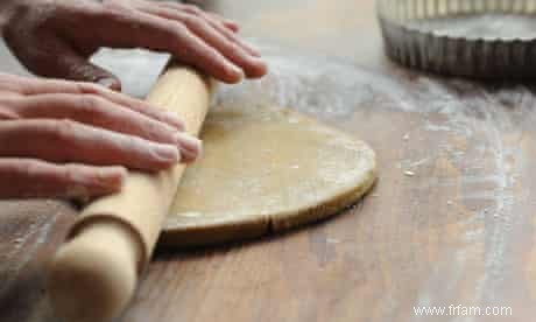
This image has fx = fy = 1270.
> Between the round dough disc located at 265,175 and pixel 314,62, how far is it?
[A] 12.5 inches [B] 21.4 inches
[A]
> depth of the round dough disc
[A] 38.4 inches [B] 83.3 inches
[A]
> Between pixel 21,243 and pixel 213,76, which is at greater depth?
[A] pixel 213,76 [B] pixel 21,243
[A]
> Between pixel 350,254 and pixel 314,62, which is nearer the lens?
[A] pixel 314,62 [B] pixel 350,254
[B]
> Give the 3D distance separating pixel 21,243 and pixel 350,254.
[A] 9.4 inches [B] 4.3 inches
[A]
